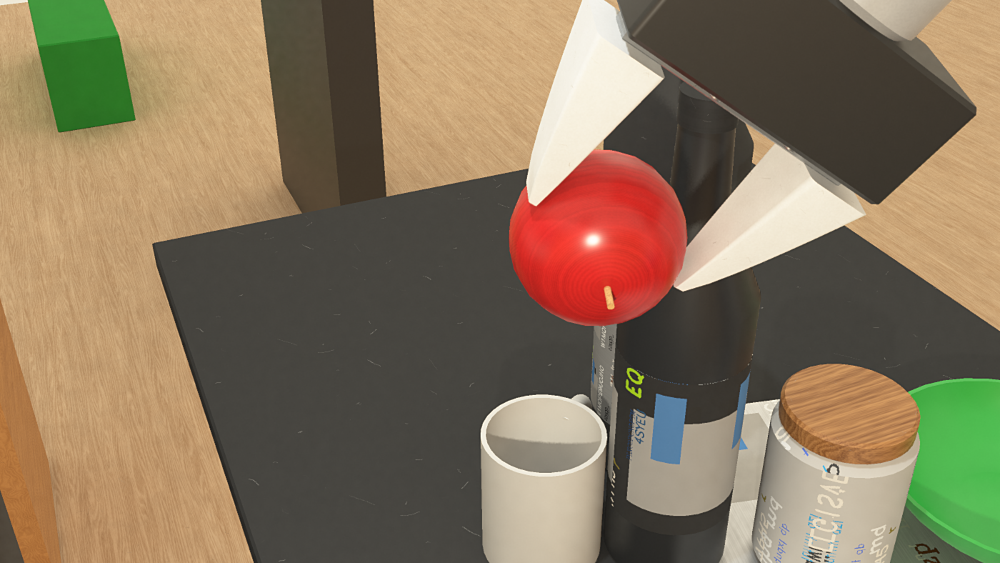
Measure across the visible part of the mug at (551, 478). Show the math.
True size ≈ 7.1 cm
Opposite edges: (481, 478), (603, 478)
Size in pixels = 603 - 481 = 122 px
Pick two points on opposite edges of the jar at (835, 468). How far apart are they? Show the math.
True size ≈ 8.0 cm
Opposite edges: (764, 457), (911, 481)
Size in pixels = sqrt((911 - 764)^2 + (481 - 457)^2) = 149 px
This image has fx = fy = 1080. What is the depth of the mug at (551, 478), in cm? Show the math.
Depth = focal length * true size / size in pixels = 1080 * 7.1 / 122 = 62.9 cm
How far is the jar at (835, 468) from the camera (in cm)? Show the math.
Depth = focal length * true size / size in pixels = 1080 * 8.0 / 149 = 58.0 cm
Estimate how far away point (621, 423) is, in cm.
61.4
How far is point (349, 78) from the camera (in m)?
2.284
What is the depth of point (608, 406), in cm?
71.1
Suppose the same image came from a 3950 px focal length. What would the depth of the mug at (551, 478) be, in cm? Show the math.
Depth = focal length * true size / size in pixels = 3950 * 7.1 / 122 = 229.9 cm
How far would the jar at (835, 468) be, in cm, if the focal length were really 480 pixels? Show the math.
Depth = focal length * true size / size in pixels = 480 * 8.0 / 149 = 25.8 cm
